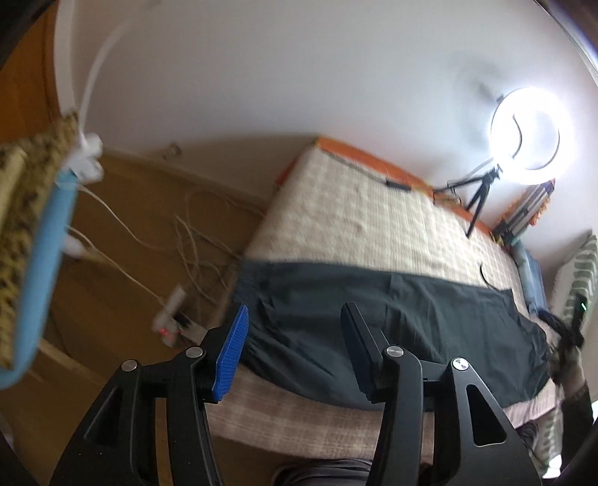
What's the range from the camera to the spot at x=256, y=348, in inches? 8.6
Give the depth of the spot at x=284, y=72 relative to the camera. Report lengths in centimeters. 45.9
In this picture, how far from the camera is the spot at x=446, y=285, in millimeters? 340
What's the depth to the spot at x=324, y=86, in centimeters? 46.7
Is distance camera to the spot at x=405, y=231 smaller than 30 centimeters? No
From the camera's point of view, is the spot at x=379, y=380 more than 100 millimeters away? No
